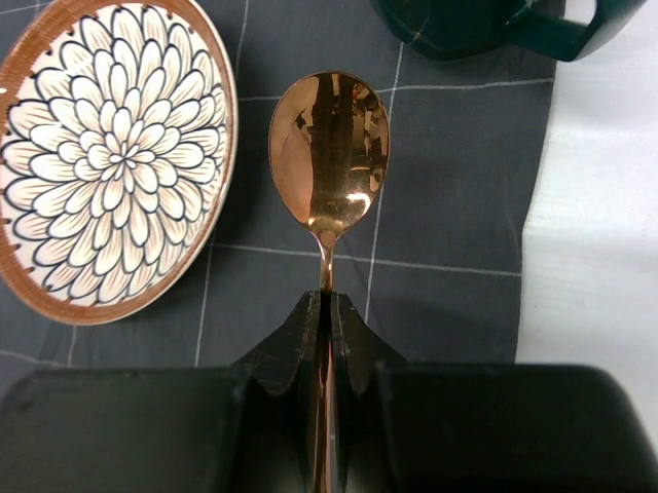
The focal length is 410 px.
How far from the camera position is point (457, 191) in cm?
18.9

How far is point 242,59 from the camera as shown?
23.9 centimetres

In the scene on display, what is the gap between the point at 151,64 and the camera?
255mm

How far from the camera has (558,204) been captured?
0.583ft

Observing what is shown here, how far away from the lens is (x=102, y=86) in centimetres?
27.0

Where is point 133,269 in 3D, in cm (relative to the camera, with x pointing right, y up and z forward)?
(-11.6, -1.5, 24.4)

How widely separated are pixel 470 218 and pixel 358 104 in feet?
0.274

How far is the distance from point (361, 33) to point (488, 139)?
3.51 inches

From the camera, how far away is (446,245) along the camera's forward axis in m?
0.189

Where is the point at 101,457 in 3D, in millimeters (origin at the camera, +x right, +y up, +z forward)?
(-16, -16, 29)

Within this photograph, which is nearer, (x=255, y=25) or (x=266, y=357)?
(x=266, y=357)

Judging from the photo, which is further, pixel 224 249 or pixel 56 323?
pixel 56 323

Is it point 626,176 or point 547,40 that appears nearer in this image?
point 547,40

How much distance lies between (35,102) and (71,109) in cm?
2.5

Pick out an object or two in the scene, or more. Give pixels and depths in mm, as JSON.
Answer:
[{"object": "dark green mug", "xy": [483, 26], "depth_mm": 158}, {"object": "copper spoon", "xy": [329, 149], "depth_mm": 137}, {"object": "plate", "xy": [108, 154], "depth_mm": 265}]

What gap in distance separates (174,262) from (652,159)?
230mm

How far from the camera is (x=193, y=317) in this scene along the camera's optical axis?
0.235 meters

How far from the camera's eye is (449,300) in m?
0.187
